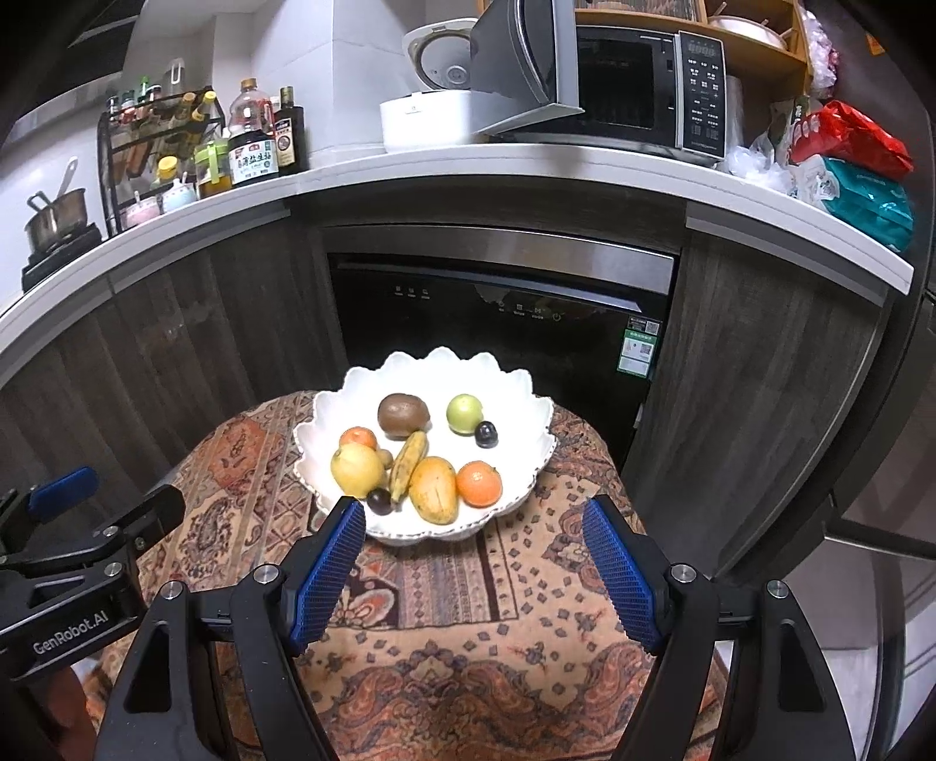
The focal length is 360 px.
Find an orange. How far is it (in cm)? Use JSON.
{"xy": [479, 484], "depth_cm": 34.3}
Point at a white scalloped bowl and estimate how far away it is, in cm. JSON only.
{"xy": [521, 415], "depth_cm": 42.3}
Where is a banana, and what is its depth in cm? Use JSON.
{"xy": [414, 450], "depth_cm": 39.1}
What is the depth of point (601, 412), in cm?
53.9
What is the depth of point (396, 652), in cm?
24.8
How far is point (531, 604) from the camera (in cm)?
28.0
